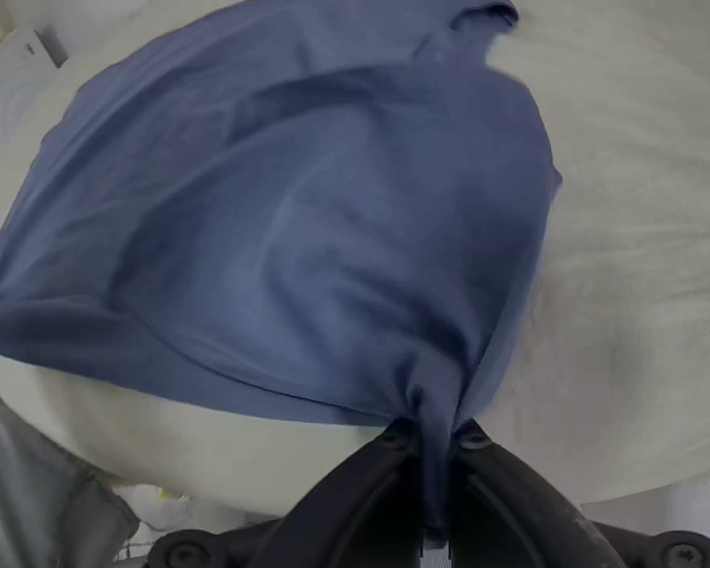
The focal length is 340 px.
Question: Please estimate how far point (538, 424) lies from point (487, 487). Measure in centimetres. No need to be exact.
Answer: 5

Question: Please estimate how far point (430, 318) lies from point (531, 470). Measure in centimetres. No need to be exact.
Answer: 7

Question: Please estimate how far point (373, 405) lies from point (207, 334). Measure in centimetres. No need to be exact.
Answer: 8

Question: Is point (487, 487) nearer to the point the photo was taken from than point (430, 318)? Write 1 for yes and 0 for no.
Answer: 1

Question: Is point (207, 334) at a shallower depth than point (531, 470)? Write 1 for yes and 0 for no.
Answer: 0

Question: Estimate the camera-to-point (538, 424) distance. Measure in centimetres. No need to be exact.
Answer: 10

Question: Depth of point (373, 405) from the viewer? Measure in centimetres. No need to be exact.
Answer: 12

